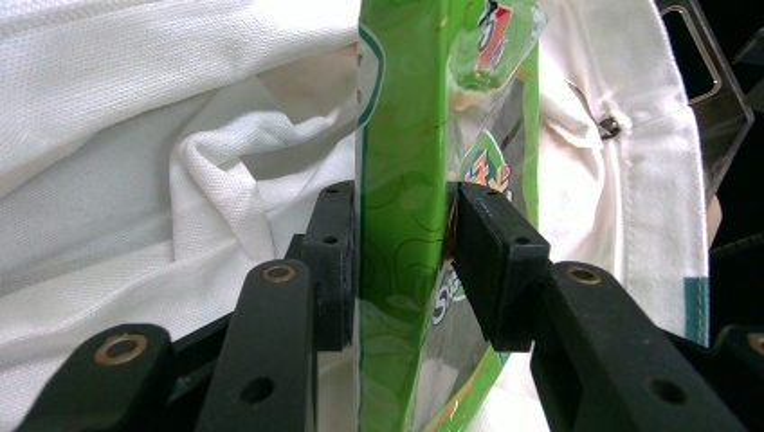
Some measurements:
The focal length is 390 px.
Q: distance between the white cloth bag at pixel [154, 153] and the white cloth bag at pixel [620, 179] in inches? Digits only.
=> 7.2
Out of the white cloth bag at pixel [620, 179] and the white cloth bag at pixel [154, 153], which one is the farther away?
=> white cloth bag at pixel [620, 179]
